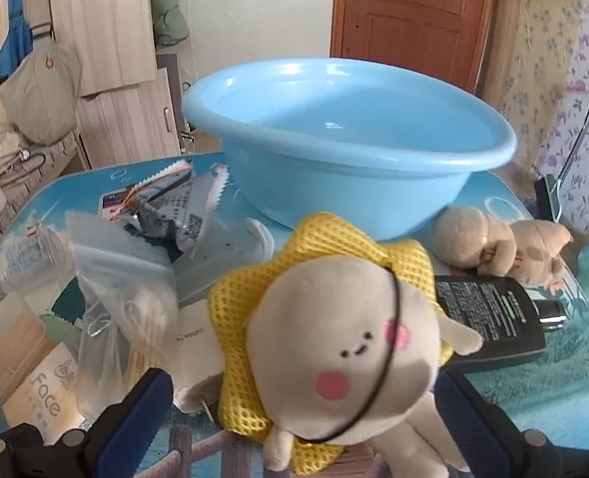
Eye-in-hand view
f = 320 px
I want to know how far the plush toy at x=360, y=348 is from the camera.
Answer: About 9.9 centimetres.
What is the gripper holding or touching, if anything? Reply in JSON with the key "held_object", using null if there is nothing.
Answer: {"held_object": "plush toy with a yellow petal-like trim"}
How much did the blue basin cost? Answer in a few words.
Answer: Can't tell from the photo
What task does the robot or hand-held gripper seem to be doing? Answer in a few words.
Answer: Picking up or moving a plush toy
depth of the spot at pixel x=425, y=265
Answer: About 14.2 centimetres.
